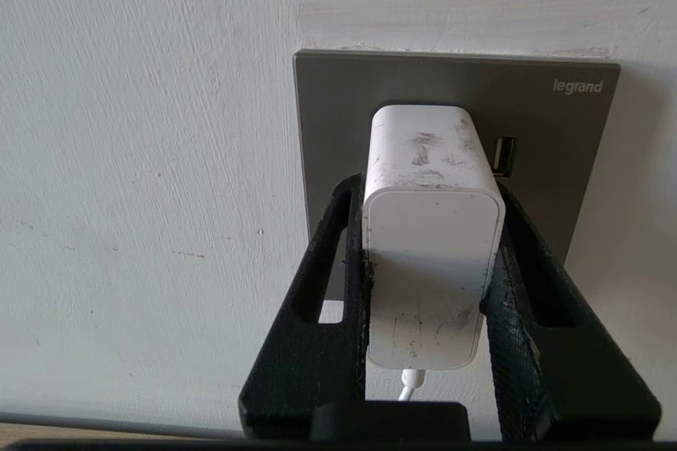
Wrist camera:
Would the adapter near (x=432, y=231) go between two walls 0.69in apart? No.
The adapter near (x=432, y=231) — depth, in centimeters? 9.6cm.
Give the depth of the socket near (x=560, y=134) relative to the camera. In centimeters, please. 13.2cm.
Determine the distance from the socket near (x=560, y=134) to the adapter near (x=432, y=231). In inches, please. 2.4in.
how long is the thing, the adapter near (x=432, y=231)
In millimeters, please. 71mm.
